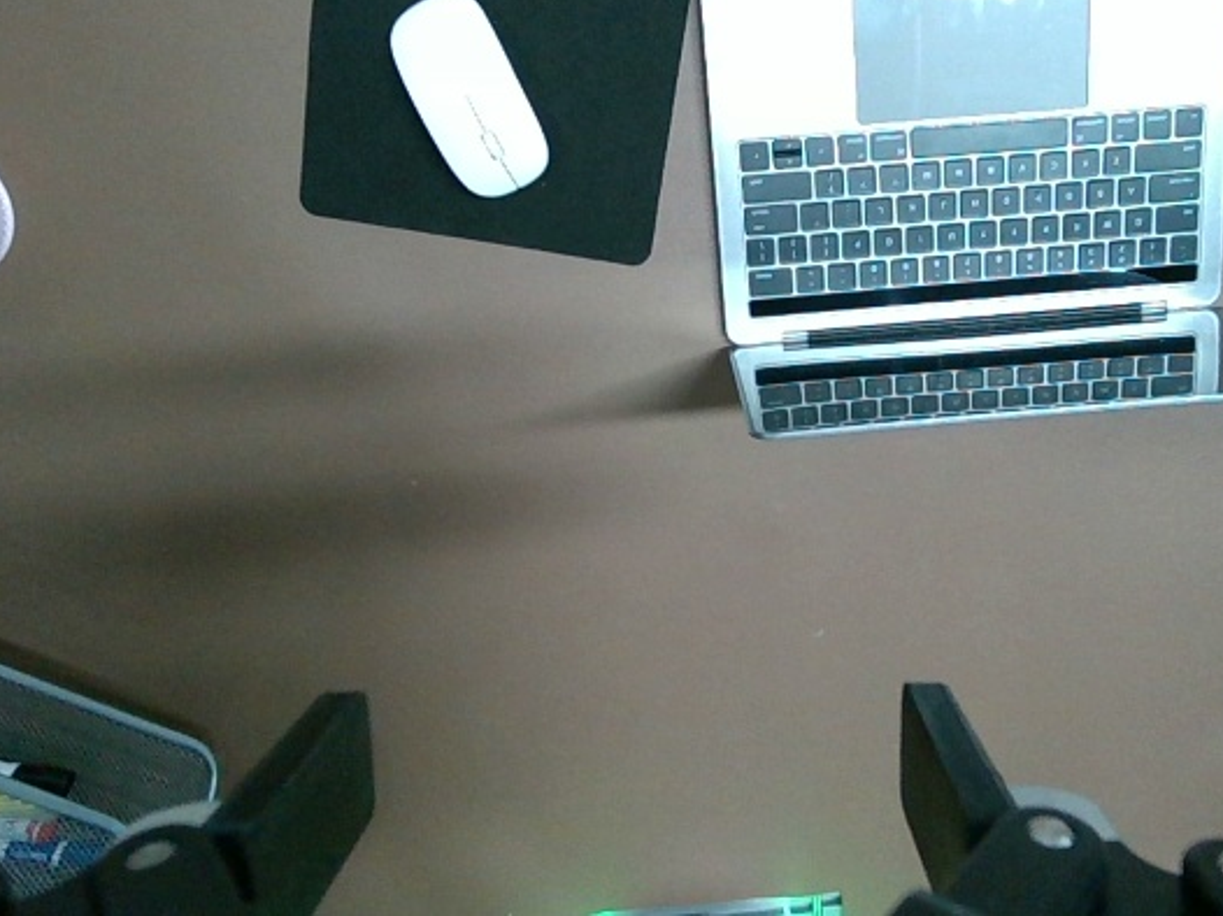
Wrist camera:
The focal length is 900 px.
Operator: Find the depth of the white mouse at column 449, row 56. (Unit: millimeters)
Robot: 485 mm
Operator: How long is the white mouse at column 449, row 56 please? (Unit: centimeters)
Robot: 11.1 cm
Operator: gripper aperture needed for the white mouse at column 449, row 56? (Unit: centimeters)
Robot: 5.7 cm
